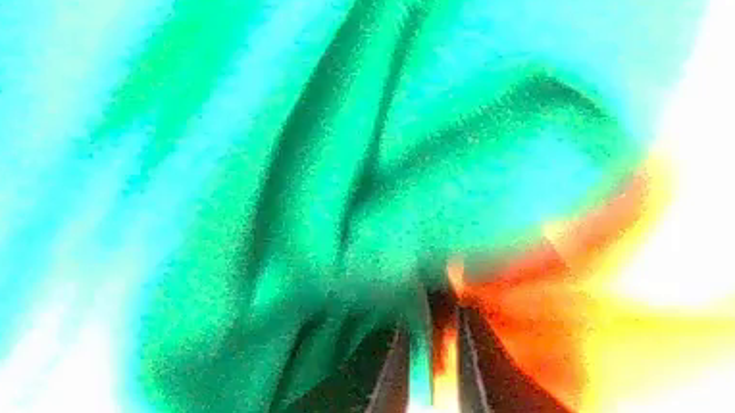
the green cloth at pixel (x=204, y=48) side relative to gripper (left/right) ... Left
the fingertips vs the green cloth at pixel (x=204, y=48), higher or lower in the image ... Lower
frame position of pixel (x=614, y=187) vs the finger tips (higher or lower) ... Higher
